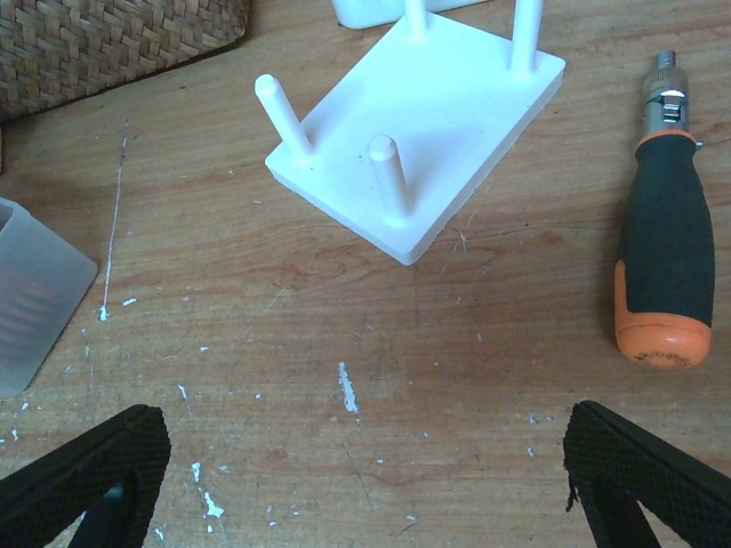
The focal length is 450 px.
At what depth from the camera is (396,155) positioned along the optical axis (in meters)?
0.200

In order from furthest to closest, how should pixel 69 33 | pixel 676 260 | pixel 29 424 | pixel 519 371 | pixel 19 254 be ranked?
pixel 69 33, pixel 29 424, pixel 19 254, pixel 519 371, pixel 676 260

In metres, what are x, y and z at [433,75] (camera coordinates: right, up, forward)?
(0.046, 0.126, 0.284)

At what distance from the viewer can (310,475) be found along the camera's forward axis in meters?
0.217

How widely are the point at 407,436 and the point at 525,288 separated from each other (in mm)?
97

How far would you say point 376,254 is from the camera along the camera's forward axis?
0.259 m

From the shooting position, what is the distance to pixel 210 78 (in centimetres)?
35.7

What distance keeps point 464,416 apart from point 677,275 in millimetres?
111

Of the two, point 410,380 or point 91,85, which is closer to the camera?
point 410,380

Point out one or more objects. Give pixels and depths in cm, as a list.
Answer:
- woven basket (114,46): 33.5 cm

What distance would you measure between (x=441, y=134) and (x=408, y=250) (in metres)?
0.078

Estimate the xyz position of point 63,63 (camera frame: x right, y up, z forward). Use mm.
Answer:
(-233, 162, 342)

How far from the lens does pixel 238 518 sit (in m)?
0.216

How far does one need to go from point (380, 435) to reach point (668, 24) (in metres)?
0.306

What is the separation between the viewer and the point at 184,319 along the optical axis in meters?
0.271

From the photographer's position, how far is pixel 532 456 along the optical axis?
199 millimetres

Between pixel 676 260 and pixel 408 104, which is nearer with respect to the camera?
pixel 676 260

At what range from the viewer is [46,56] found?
33.5cm
